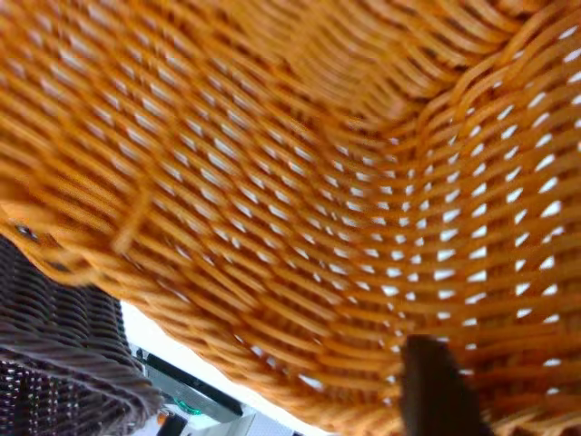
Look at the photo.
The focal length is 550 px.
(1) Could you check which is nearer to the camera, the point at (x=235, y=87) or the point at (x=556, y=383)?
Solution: The point at (x=556, y=383), it seems.
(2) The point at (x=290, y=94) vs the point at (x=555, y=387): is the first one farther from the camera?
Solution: Yep
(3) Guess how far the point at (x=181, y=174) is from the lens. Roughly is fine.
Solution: Roughly 173 mm from the viewpoint.
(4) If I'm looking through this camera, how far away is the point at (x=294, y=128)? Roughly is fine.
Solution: 189 mm, roughly.
